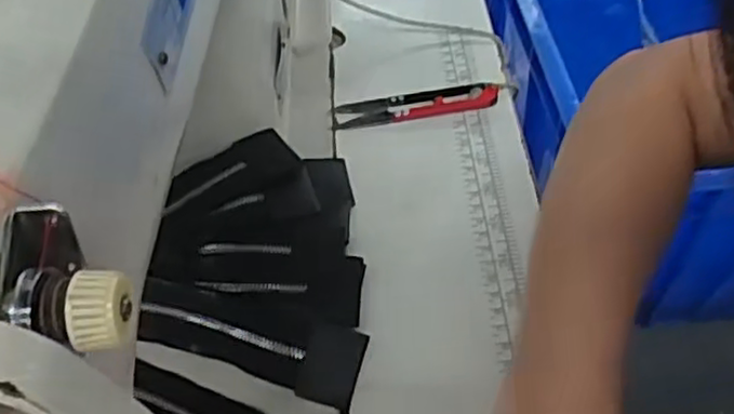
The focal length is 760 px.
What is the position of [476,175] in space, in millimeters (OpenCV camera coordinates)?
(64, -18, 441)

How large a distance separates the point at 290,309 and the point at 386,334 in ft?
0.16

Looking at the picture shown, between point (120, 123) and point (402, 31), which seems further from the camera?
point (402, 31)

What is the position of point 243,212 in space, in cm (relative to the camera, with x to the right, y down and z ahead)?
(-6.3, 0.3, 38.8)

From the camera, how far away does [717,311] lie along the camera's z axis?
25.12 inches

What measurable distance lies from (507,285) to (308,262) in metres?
0.10

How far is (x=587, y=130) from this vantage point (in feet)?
1.28

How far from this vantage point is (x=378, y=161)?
0.45m

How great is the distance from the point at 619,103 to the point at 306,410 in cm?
21.7

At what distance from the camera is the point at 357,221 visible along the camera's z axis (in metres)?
0.42

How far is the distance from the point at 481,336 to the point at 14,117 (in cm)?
25.6

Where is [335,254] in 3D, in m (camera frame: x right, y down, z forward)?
(-0.016, 0.024, 0.376)

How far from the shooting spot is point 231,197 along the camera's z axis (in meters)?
0.39

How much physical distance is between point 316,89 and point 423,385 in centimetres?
23.0

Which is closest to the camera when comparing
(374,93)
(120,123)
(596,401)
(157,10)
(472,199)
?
(120,123)

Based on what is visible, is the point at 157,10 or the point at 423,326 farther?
the point at 423,326

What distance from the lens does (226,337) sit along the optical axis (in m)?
0.36

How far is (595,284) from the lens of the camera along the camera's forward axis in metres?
0.33

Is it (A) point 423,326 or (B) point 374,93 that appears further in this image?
(B) point 374,93

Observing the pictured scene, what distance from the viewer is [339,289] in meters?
0.37

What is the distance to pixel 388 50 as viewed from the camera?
52.8cm

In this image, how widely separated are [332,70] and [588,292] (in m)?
0.26

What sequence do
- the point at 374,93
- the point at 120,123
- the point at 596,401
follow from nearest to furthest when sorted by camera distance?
the point at 120,123
the point at 596,401
the point at 374,93
